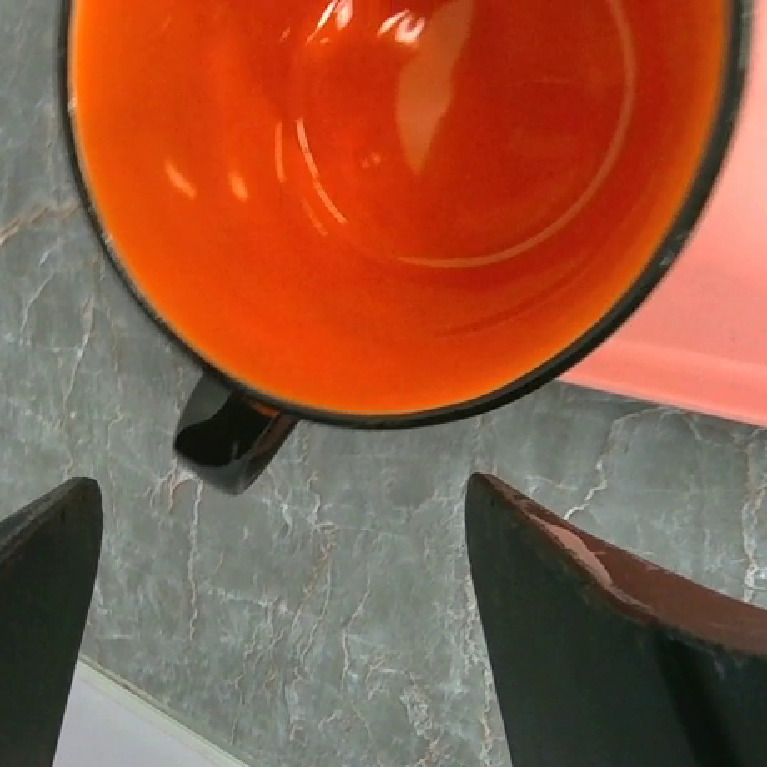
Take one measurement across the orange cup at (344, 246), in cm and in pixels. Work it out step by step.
Physical size ≈ 7.8 cm
Edges: (105, 246), (679, 246)
Apparent size = 679 - 105 = 574 px
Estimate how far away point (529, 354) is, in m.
0.096
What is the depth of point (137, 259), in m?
0.112
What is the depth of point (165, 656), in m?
0.272
